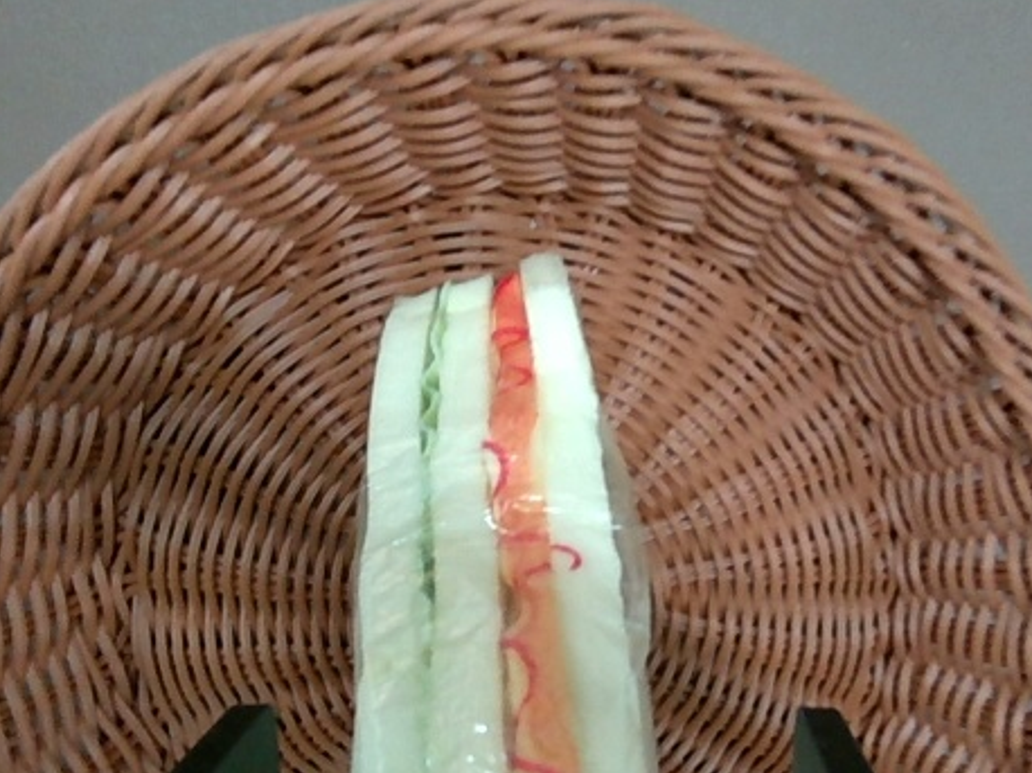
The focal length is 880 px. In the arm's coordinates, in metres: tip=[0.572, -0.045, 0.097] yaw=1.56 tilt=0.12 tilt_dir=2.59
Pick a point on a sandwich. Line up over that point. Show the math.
Sandwich: at (508, 632)
Where the gripper would land: (542, 722)
Error right in the image ≈ -0.005 m
Error up in the image ≈ 0.022 m
Image right, in the arm's axes = (cos(yaw), sin(yaw)) = (cos(1.56), sin(1.56)) = (0.011, 1.000)
Image up, in the arm's axes = (-sin(yaw), cos(yaw)) = (-1.000, 0.011)
Move = error right × image right + error up × image up = -0.005 × (0.011, 1.000) + 0.022 × (-1.000, 0.011) = (-0.022, -0.005) m
New position = tip + move = (0.572, -0.045) + (-0.022, -0.005) = (0.550, -0.050) m
Distance to move = √((-0.022)² + (-0.005)²) = 0.023 m
Lined up before the move (within 0.02 m)? 0.023 ≥ 0.02, so no
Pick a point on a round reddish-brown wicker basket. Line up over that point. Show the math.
Round reddish-brown wicker basket: at (848, 454)
Where the gripper would land: (542, 722)
Error right in the image ≈ 0.086 m
Error up in the image ≈ 0.043 m
Image right, in the arm's axes = (cos(yaw), sin(yaw)) = (cos(1.56), sin(1.56)) = (0.011, 1.000)
Image up, in the arm's axes = (-sin(yaw), cos(yaw)) = (-1.000, 0.011)
Move = error right × image right + error up × image up = 0.086 × (0.011, 1.000) + 0.043 × (-1.000, 0.011) = (-0.042, 0.086) m
New position = tip + move = (0.572, -0.045) + (-0.042, 0.086) = (0.530, 0.041) m
Distance to move = √((-0.042)² + 0.086²) = 0.096 m
Lined up before the move (within 0.02 m)? 0.096 ≥ 0.02, so no
